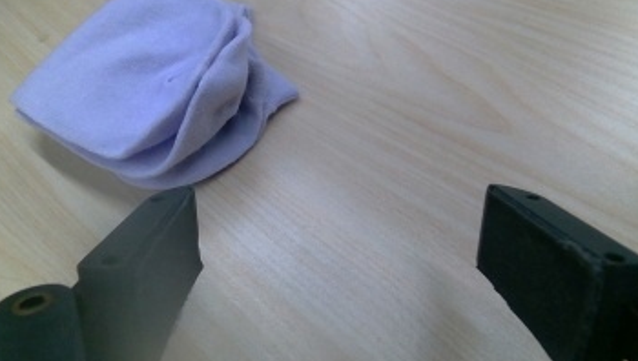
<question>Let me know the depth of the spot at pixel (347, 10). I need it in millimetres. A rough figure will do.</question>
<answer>196</answer>
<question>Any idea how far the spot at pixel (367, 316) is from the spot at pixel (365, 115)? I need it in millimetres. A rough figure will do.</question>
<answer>78</answer>
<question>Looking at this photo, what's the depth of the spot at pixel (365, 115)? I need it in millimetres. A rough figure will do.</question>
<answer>160</answer>
